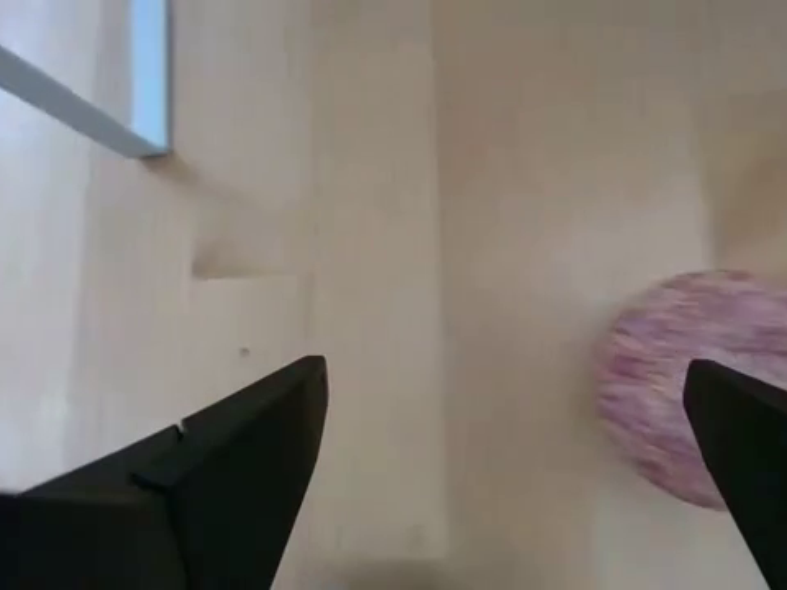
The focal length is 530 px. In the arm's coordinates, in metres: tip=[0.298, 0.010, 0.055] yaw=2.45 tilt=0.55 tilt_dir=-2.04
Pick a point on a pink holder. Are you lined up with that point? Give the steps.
Pink holder: pixel (658, 381)
Spot straight below the gripper: (523, 387)
Offset right in the image ≈ 0.037 m
Offset up in the image ≈ 0.002 m
Image right, in the arm's axes = (cos(yaw), sin(yaw)) = (cos(2.45), sin(2.45)) = (-0.770, 0.638)
Image up, in the arm's axes = (-sin(yaw), cos(yaw)) = (-0.638, -0.770)
Move = offset right × image right + offset up × image up = 0.037 × (-0.770, 0.638) + 0.002 × (-0.638, -0.770) = (-0.030, 0.022) m
Target = tip + move = (0.298, 0.010) + (-0.030, 0.022) = (0.268, 0.032) m
Length of the move = √((-0.030)² + 0.022²) = 0.037 m
Lined up (within 0.02 m)? 0.037 ≥ 0.02, so no
